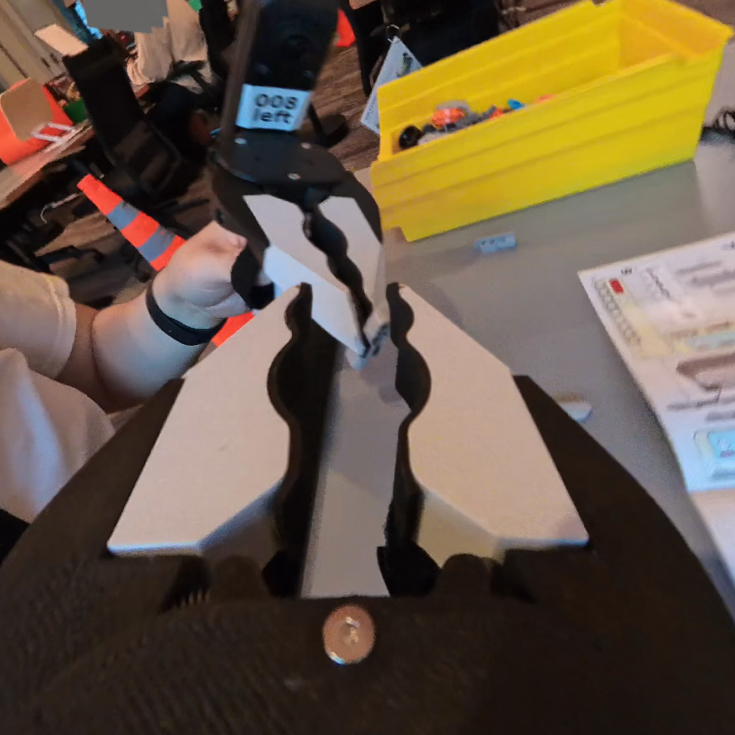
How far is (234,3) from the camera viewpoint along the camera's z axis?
3596mm

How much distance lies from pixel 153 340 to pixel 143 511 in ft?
1.12

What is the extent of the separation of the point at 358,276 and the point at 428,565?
16.6 cm

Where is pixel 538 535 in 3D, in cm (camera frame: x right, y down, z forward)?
(2.5, 2.4, 6.8)

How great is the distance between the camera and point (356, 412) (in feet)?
1.15

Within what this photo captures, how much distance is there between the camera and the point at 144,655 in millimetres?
51

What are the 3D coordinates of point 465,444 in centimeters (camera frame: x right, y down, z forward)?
(1.7, 1.3, 8.1)

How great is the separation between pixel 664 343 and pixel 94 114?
2.39 m

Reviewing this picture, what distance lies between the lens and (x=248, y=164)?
228 millimetres

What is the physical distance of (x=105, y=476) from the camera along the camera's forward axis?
0.07 meters

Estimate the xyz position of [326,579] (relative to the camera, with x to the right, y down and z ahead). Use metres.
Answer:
(-0.025, 0.124, 0.278)

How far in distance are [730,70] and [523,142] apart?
280 mm

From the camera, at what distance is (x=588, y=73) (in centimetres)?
48.8

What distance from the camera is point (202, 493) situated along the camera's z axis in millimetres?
72

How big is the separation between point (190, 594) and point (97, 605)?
0.01m

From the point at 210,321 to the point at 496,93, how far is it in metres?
0.44

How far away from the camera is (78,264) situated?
297.4cm

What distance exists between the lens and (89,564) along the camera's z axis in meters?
0.06
